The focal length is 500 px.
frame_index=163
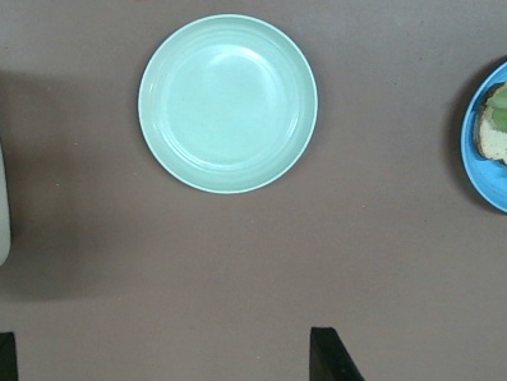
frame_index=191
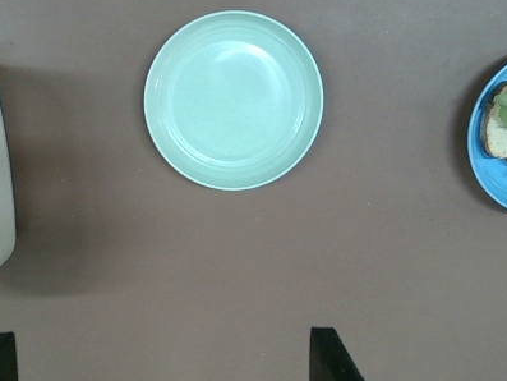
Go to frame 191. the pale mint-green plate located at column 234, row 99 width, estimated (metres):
0.202
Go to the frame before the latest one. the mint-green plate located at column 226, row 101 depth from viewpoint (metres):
0.567
